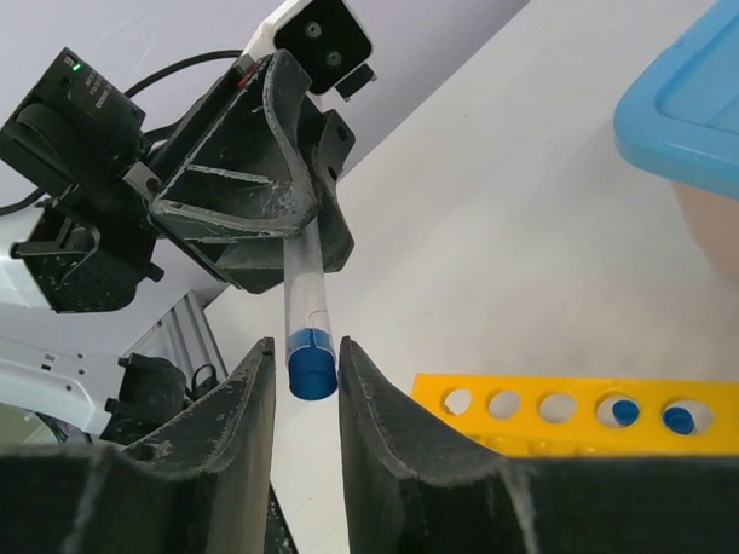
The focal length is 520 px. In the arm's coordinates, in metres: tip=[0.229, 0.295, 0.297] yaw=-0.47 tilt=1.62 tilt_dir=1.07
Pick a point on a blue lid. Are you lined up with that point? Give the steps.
Blue lid: at (720, 109)
Spot straight below the gripper: (307, 349)
Error right in the picture: about 0.169 m
Error up in the picture: about 0.173 m
Picture right, in the arm's axes = (cos(yaw), sin(yaw)) = (cos(-0.47), sin(-0.47)) = (0.892, -0.453)
Picture up, in the arm's axes = (-sin(yaw), cos(yaw)) = (0.453, 0.892)
Move = error right * picture right + error up * picture up = 0.169 * (0.892, -0.453) + 0.173 * (0.453, 0.892) = (0.229, 0.078) m
New position = tip + move = (0.229, 0.295) + (0.229, 0.078) = (0.458, 0.373) m
Length of the move = sqrt(0.229^2 + 0.078^2) = 0.242 m
Lined up (within 0.02 m)? 0.242 >= 0.02, so no
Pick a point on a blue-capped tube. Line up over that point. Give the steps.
Blue-capped tube: at (310, 341)
Spot straight below the gripper: (307, 349)
Error right in the picture: about 0.008 m
Error up in the picture: about -0.006 m
Picture right, in the arm's axes = (cos(yaw), sin(yaw)) = (cos(-0.47), sin(-0.47)) = (0.892, -0.453)
Picture up, in the arm's axes = (-sin(yaw), cos(yaw)) = (0.453, 0.892)
Move = error right * picture right + error up * picture up = 0.008 * (0.892, -0.453) + (-0.006) * (0.453, 0.892) = (0.004, -0.009) m
New position = tip + move = (0.229, 0.295) + (0.004, -0.009) = (0.233, 0.286) m
Length of the move = sqrt(0.004^2 + (-0.009)^2) = 0.010 m
Already lined up (within 0.02 m)? 0.010 < 0.02, so yes
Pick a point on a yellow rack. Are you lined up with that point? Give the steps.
Yellow rack: at (531, 416)
Spot straight below the gripper: (307, 349)
Error right in the picture: about 0.013 m
Error up in the picture: about 0.064 m, after correcting for the viewing angle (in raw pixels, the point is below the landing spot)
Picture right, in the arm's axes = (cos(yaw), sin(yaw)) = (cos(-0.47), sin(-0.47)) = (0.892, -0.453)
Picture up, in the arm's axes = (-sin(yaw), cos(yaw)) = (0.453, 0.892)
Move = error right * picture right + error up * picture up = 0.013 * (0.892, -0.453) + 0.064 * (0.453, 0.892) = (0.041, 0.051) m
New position = tip + move = (0.229, 0.295) + (0.041, 0.051) = (0.270, 0.346) m
Length of the move = sqrt(0.041^2 + 0.051^2) = 0.065 m
Lined up (within 0.02 m)? 0.065 >= 0.02, so no
